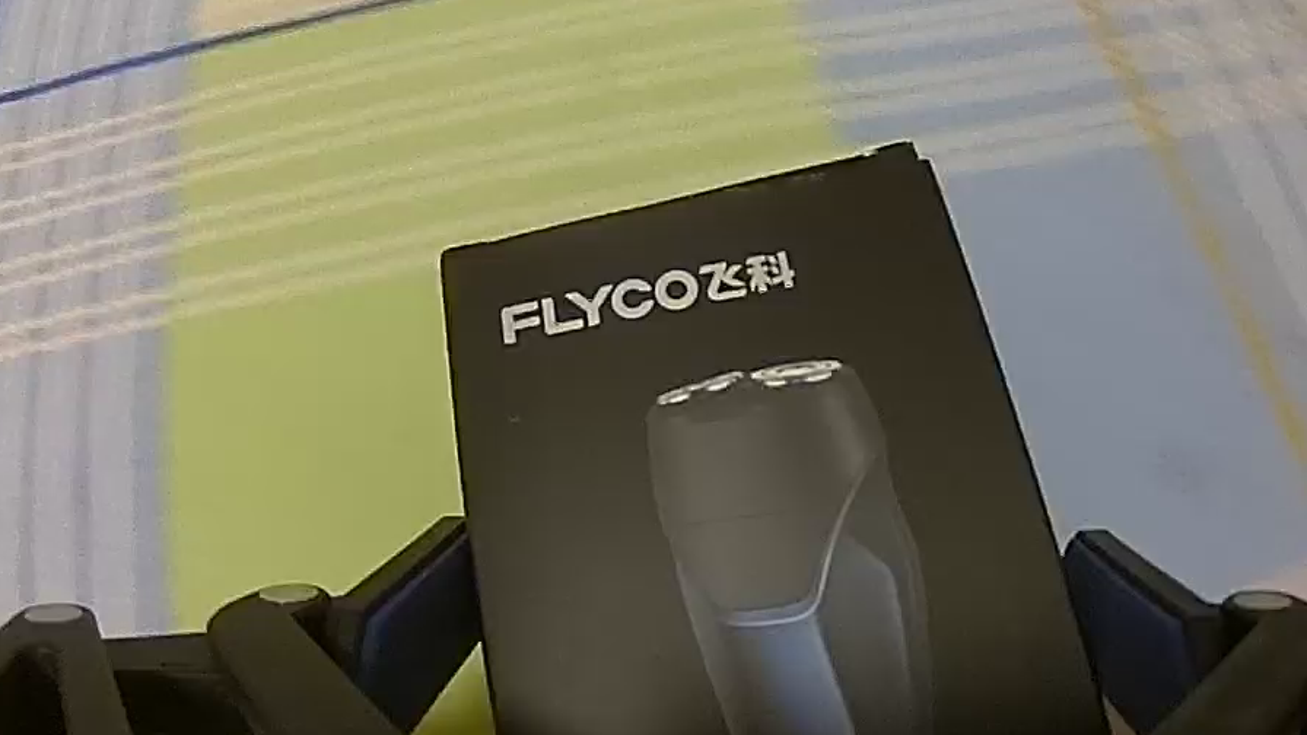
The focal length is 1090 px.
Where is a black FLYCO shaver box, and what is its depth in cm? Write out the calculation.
Location: (772, 592)
Endpoints: (480, 602), (1032, 473)
Apparent size = √((1032 − 480)² + (602 − 473)²) = 567 px
Actual size ≈ 7.1 cm
Depth = focal length × actual size / apparent size = 1090 × 7.1 / 567 = 13.6 cm
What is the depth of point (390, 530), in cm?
18.4
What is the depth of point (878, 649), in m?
0.124
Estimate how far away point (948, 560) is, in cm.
12.9
